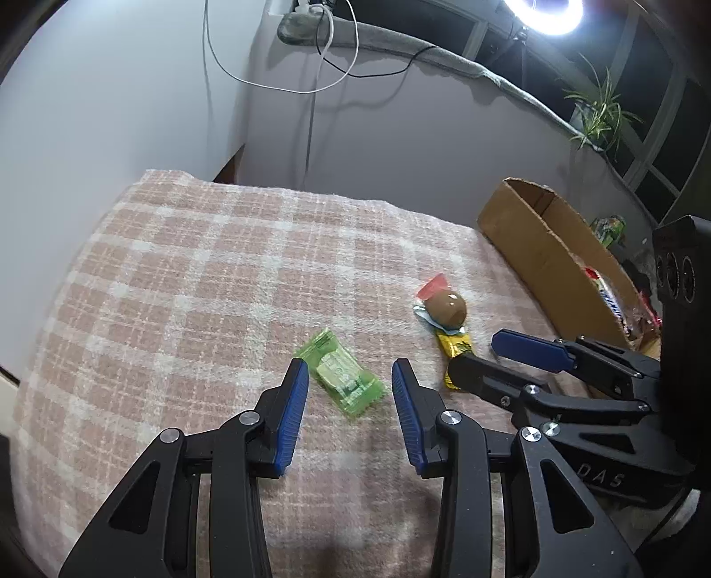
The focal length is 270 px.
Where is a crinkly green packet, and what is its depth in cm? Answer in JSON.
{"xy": [351, 386], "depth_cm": 13.2}
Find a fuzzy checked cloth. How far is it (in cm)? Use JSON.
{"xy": [186, 306], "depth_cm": 13.5}
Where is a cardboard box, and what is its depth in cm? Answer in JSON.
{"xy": [539, 233], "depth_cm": 19.5}
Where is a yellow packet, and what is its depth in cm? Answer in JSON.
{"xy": [453, 344], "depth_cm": 15.6}
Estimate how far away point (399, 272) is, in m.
0.190
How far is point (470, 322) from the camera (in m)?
0.180
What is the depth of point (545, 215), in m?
0.311
